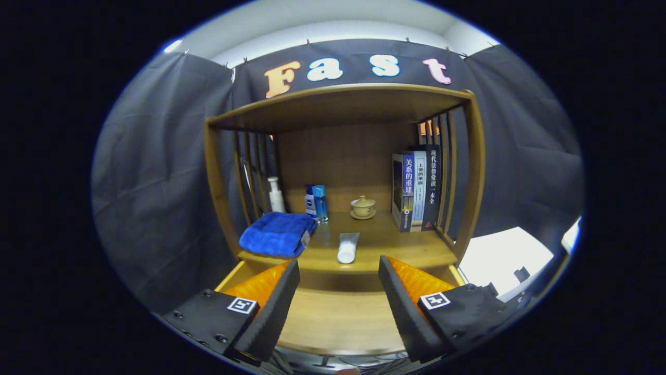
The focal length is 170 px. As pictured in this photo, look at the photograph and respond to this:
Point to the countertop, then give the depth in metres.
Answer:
[411,250], 0.342 metres

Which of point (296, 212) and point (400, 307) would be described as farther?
point (296, 212)

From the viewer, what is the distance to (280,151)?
62.6 centimetres

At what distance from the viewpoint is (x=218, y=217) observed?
32.4 centimetres

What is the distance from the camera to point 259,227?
406 millimetres

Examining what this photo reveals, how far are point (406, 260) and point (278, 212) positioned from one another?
0.391m

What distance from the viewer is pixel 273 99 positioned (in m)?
0.256

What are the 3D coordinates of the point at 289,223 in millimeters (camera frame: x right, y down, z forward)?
(-125, 88, 427)

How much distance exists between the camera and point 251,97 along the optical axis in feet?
3.514

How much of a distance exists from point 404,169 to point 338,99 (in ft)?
0.794

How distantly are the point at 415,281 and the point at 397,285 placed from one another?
0.047ft

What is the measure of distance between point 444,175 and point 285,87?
127.6 cm

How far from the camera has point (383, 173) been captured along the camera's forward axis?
0.596m

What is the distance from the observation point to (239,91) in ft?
3.413

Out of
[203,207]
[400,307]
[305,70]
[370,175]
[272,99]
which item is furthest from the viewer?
[305,70]

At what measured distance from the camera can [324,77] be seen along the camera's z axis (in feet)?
3.104

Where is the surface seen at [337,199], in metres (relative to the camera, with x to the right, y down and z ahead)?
(-0.001, 0.021, 0.647)

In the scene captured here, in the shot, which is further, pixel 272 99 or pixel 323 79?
pixel 323 79
